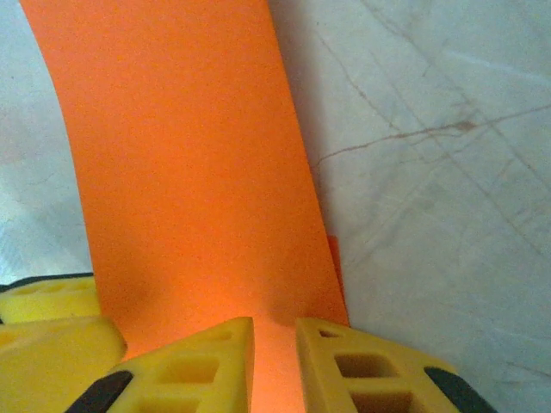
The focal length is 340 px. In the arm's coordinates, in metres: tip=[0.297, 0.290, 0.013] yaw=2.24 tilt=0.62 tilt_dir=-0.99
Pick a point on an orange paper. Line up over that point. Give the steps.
Orange paper: pixel (205, 230)
Going straight down, the gripper lands at: (278, 333)
Offset right in the picture ≈ -0.024 m
Offset up in the picture ≈ 0.026 m
Picture right, in the arm's axes = (cos(yaw), sin(yaw)) = (cos(2.24), sin(2.24)) = (-0.620, 0.784)
Picture up, in the arm's axes = (-sin(yaw), cos(yaw)) = (-0.784, -0.620)
Move = offset right · picture right + offset up · picture up = -0.024 · (-0.620, 0.784) + 0.026 · (-0.784, -0.620) = (-0.006, -0.035) m
Target = tip + move = (0.297, 0.290) + (-0.006, -0.035) = (0.291, 0.255) m
Distance to move = √((-0.006)² + (-0.035)²) = 0.036 m
Lined up before the move (within 0.02 m)? 0.036 ≥ 0.02, so no
